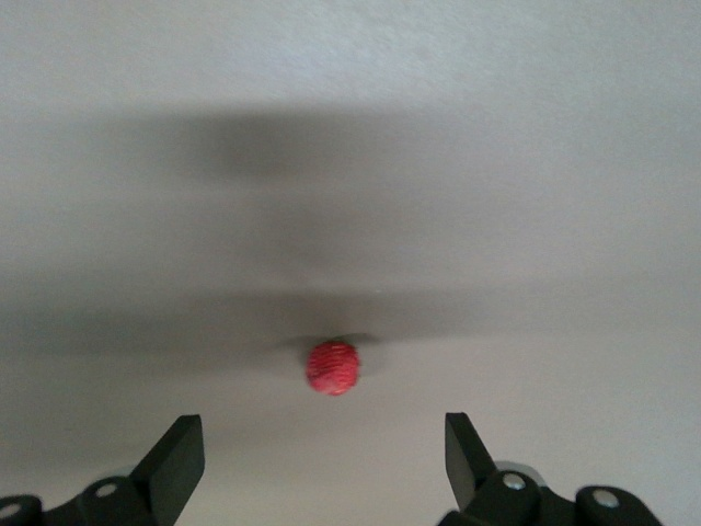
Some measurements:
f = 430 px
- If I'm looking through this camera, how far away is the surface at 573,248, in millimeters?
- Roughly 234 millimeters from the viewpoint.
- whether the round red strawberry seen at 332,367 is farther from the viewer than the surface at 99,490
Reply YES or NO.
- YES
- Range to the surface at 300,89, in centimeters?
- Somewhere near 19.9 centimeters.
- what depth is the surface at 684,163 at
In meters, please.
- Estimated at 0.218 meters.
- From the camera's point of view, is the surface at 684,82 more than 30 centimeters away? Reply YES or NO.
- NO
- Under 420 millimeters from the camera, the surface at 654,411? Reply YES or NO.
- YES
